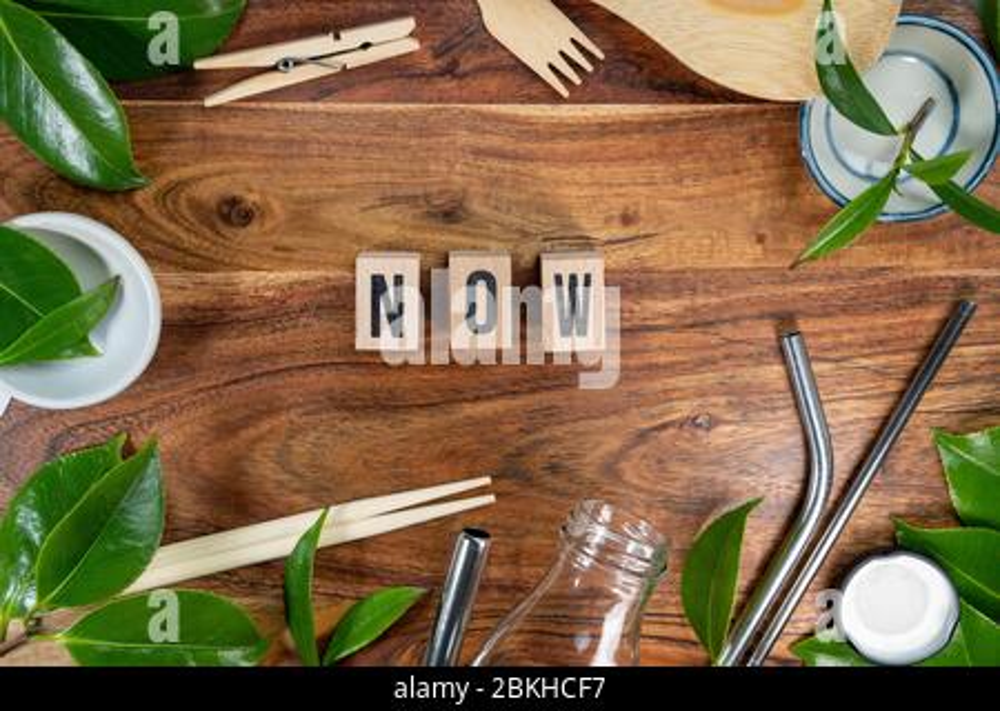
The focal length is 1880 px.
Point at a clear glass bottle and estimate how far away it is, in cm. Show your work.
Location: (585, 596)
Edges: (523, 665), (650, 525)
Size in pixels = √((650 − 523)² + (665 − 525)²) = 189 px
Actual size ≈ 6.5 cm
Depth = focal length × actual size / size in pixels = 1880 × 6.5 / 189 = 64.7 cm
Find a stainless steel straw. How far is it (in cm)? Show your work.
Location: (867, 476)
Edges: (752, 663), (970, 303)
Size in pixels = √((970 − 752)² + (663 − 303)²) = 421 px
Actual size ≈ 15.5 cm
Depth = focal length × actual size / size in pixels = 1880 × 15.5 / 421 = 69.2 cm
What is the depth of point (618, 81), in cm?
69.2
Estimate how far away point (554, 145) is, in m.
0.69
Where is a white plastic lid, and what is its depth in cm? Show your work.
Location: (898, 609)
Edges: (841, 609), (956, 607)
Size in pixels = √((956 − 841)² + (609 − 607)²) = 115 px
Actual size ≈ 4.2 cm
Depth = focal length × actual size / size in pixels = 1880 × 4.2 / 115 = 68.7 cm
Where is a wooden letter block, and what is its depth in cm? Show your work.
Location: (481, 301)
Edges: (478, 252), (483, 352)
Size in pixels = √((483 − 478)² + (352 − 252)²) = 100 px
Actual size ≈ 3.7 cm
Depth = focal length × actual size / size in pixels = 1880 × 3.7 / 100 = 69.6 cm
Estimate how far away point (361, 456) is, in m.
0.70
